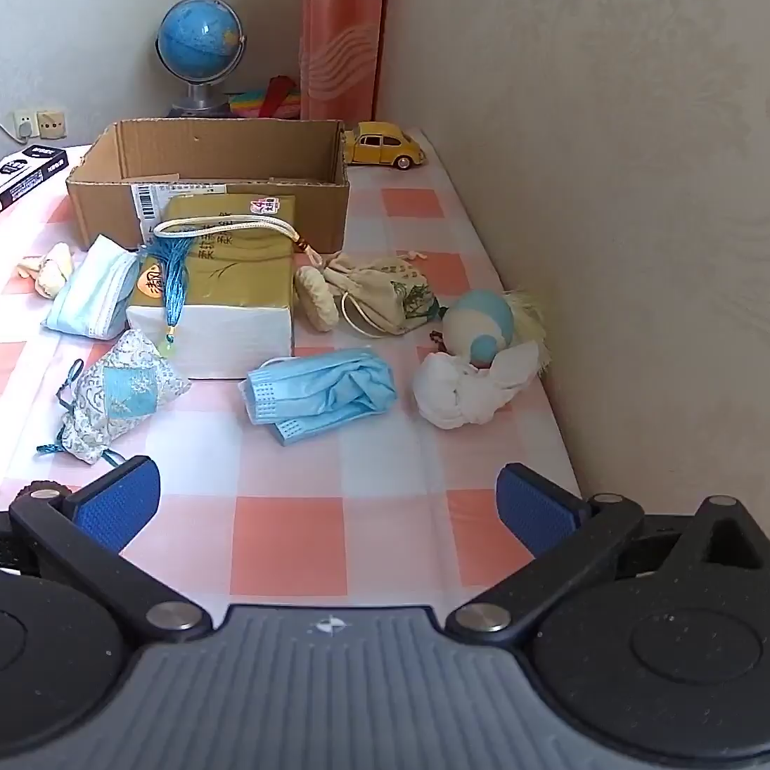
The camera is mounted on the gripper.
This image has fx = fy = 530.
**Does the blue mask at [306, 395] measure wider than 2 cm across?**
yes

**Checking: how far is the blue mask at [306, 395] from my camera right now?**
It's 28.7 cm away.

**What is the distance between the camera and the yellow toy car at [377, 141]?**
Its depth is about 54.0 cm.

